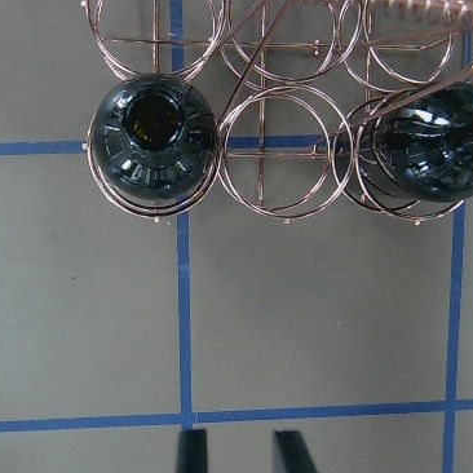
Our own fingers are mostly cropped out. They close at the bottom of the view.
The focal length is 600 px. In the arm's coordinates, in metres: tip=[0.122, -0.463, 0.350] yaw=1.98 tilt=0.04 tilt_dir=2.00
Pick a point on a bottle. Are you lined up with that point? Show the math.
Bottle: pixel (154, 131)
Going straight down, the gripper lands at: (193, 277)
Error right in the picture: about -0.023 m
Error up in the picture: about 0.097 m
Picture right, in the arm's axes = (cos(yaw), sin(yaw)) = (cos(1.98), sin(1.98)) = (-0.398, 0.917)
Picture up, in the arm's axes = (-sin(yaw), cos(yaw)) = (-0.917, -0.398)
Move = error right * picture right + error up * picture up = -0.023 * (-0.398, 0.917) + 0.097 * (-0.917, -0.398) = (-0.080, -0.060) m
Target = tip + move = (0.122, -0.463) + (-0.080, -0.060) = (0.042, -0.523) m
Distance to move = sqrt((-0.080)^2 + (-0.060)^2) = 0.100 m
Lined up (within 0.02 m)? 0.100 >= 0.02, so no
